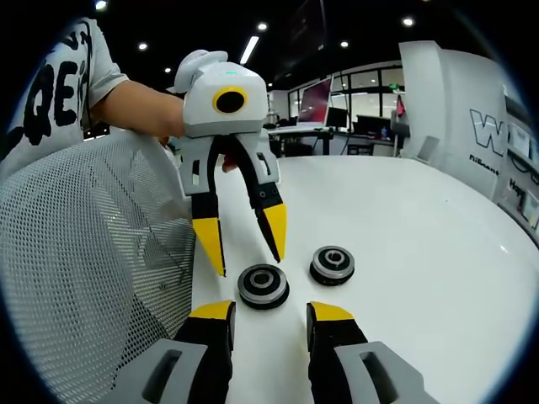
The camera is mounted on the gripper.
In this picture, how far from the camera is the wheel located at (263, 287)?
Somewhere near 13.5 cm.
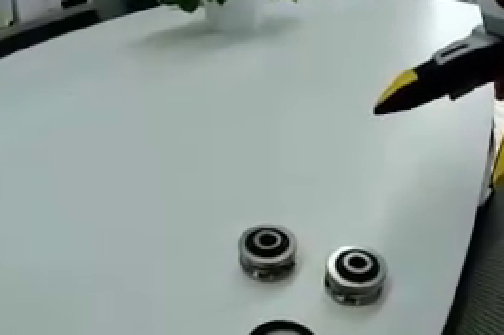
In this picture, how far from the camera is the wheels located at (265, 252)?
Somewhere near 27.7 cm.
